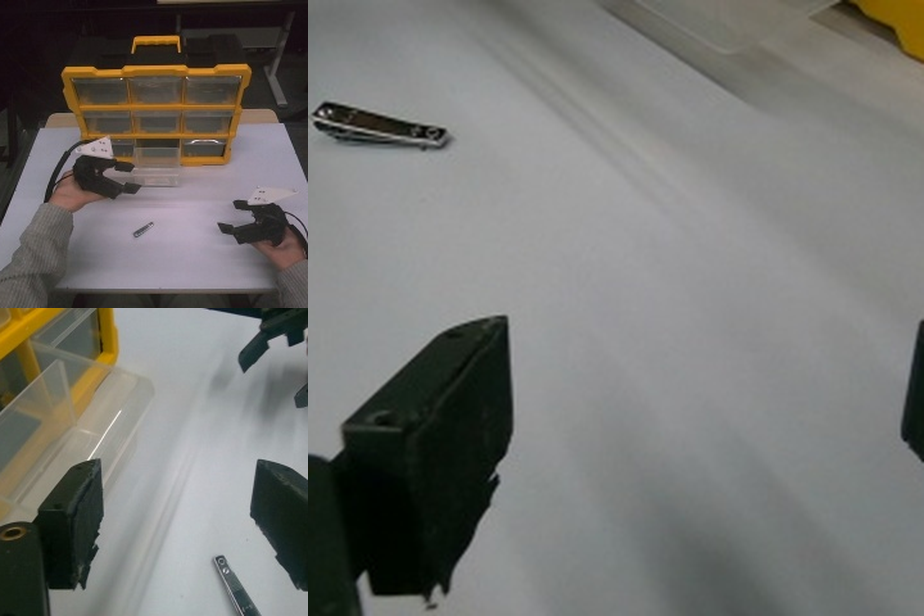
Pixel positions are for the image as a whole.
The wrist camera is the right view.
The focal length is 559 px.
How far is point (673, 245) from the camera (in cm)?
18.5
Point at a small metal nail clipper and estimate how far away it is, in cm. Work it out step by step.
Pixel: (378, 124)
Edge pixels: (311, 115), (444, 146)
Size in pixels = √((444 - 311)² + (146 - 115)²) = 137 px
True size ≈ 5.9 cm
Depth = focal length · true size / size in pixels = 559 · 5.9 / 137 = 24.1 cm
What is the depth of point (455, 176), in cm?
21.8
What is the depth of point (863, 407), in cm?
14.6
